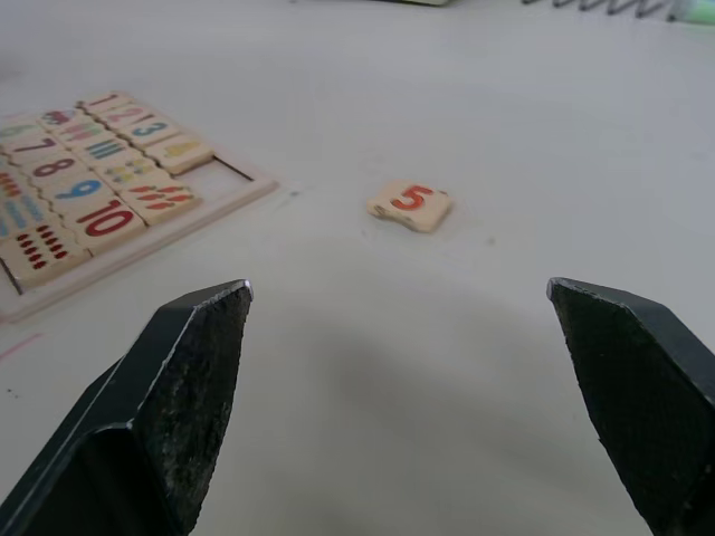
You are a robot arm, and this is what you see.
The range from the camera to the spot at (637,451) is 70 mm.
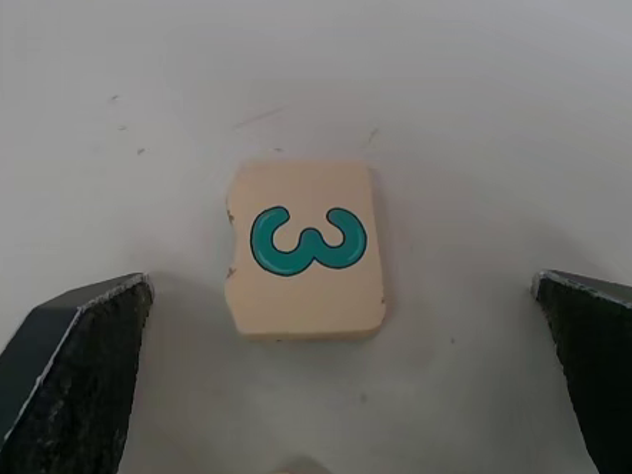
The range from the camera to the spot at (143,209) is 109 mm.
